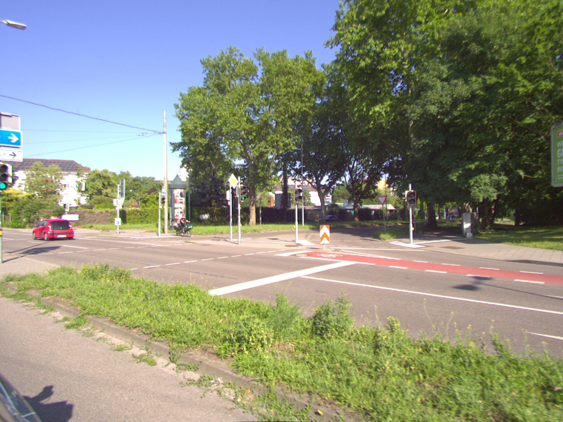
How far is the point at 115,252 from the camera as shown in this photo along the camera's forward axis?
50.3 feet

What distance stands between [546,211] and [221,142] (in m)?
30.2

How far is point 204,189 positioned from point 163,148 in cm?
2496

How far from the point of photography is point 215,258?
12933 mm

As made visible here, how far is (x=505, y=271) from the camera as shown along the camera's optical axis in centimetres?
1012

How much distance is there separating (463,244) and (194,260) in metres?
14.3

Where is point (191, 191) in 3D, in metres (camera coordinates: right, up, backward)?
(-14.08, 3.06, -54.99)

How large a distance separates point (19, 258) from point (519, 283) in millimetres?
16094

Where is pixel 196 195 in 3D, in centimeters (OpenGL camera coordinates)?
(-1351, 242, -5556)

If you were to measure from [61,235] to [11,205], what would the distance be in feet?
142

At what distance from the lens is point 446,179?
22.0 m

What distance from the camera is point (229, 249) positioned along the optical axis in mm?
16824

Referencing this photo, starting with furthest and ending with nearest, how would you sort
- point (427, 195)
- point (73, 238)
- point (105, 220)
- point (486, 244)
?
point (105, 220) → point (427, 195) → point (73, 238) → point (486, 244)

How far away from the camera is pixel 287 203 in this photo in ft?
212

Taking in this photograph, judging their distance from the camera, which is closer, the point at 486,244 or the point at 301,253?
the point at 301,253

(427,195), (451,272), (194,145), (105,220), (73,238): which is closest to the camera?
(451,272)

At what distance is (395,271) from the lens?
9.65 m

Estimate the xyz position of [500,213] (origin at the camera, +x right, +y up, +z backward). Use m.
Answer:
(15.32, -0.18, -24.78)

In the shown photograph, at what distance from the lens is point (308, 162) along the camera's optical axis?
135ft

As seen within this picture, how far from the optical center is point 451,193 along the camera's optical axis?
21.7 metres

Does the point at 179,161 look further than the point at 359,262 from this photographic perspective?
Yes

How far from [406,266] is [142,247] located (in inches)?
527

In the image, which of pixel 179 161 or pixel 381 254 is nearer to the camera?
pixel 381 254
